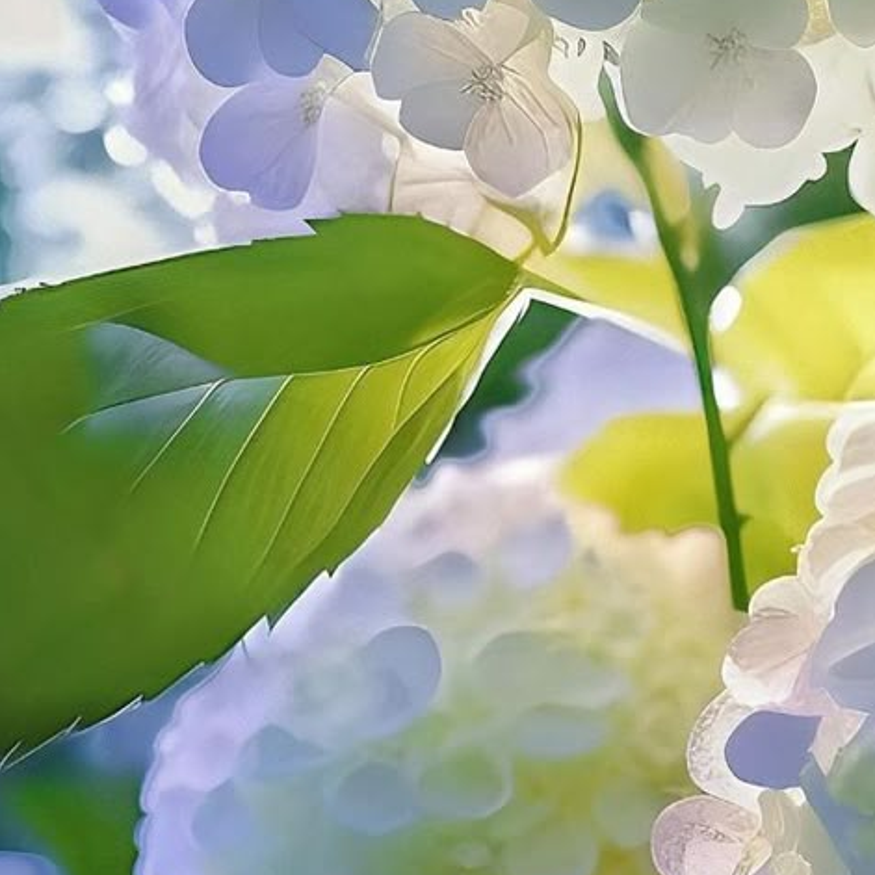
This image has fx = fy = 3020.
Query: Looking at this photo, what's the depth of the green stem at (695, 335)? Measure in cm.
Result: approx. 48.1 centimeters
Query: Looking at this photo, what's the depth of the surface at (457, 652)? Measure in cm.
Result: approx. 47.7 centimeters
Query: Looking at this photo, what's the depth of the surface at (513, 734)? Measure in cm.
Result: approx. 46.2 centimeters
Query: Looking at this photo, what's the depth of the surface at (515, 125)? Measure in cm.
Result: approx. 42.4 centimeters
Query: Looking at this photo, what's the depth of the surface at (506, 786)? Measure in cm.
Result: approx. 45.8 centimeters
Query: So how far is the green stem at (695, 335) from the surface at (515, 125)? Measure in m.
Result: approx. 0.070 meters
